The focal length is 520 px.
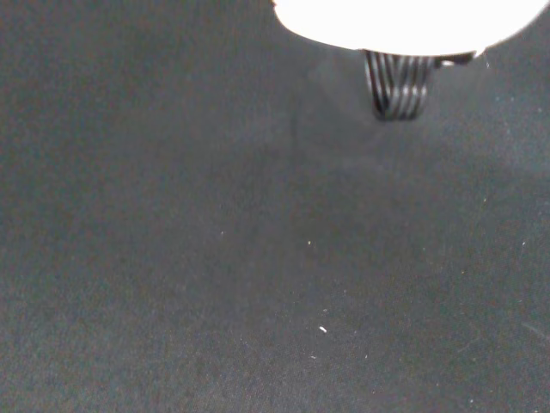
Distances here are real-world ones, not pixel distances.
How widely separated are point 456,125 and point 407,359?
4.02 inches

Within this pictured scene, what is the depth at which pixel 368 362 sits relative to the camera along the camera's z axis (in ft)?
0.709

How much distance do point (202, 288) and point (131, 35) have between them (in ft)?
0.392

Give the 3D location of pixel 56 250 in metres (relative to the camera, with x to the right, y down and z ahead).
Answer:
(-0.095, 0.019, 0.228)

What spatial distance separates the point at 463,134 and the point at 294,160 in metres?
0.074

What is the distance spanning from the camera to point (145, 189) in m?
0.230

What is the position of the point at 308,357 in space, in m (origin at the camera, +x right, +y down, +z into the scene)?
(0.013, 0.062, 0.217)

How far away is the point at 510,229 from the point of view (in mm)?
223

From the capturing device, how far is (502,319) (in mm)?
217

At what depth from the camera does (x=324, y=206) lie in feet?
0.744

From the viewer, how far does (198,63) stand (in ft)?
0.782

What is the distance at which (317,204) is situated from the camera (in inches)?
8.93

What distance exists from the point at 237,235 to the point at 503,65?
0.454 feet

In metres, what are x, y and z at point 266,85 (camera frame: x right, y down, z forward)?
(-0.005, -0.055, 0.236)

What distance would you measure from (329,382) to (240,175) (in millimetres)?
95

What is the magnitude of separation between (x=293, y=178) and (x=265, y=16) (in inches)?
2.99

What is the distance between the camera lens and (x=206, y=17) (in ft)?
0.791

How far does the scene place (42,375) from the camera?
0.220 meters
